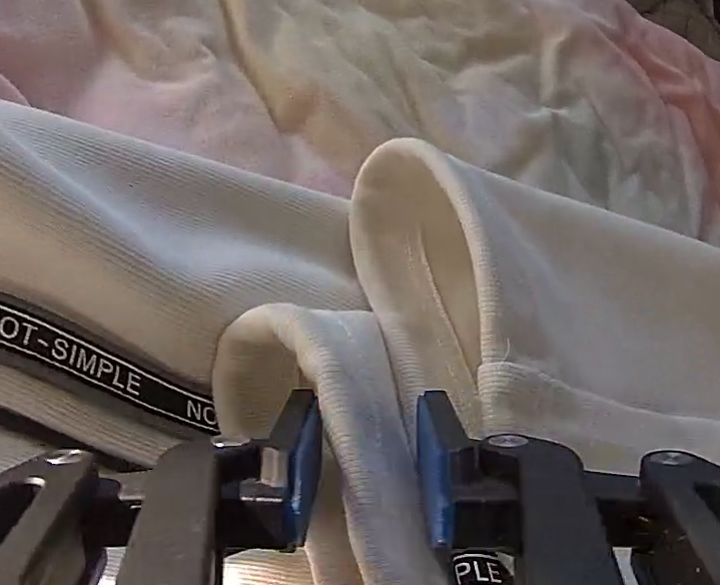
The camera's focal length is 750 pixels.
(1) I'm trying to tell which is farther from the camera, the spot at pixel x=166, y=91 or the spot at pixel x=670, y=91.
Solution: the spot at pixel x=670, y=91
(2) By what amount is the spot at pixel x=171, y=360 deeper than the spot at pixel x=242, y=469?
Solution: 2.7 inches
(3) Could you estimate how far the spot at pixel x=158, y=168 is from the camera?
Solution: 7.7 inches
(4) Work out how far the spot at pixel x=324, y=221 is from the camera's viewpoint.
Solution: 8.8 inches
(5) Tell me the distance from the viewpoint to the spot at pixel x=419, y=23.
Solution: 14.6 inches
(6) how far the spot at pixel x=419, y=23 from the spot at pixel x=670, y=91
Solution: 8.8 inches
(7) Next, the distance between the spot at pixel x=242, y=469 and the spot at pixel x=166, y=91.
Solution: 7.1 inches
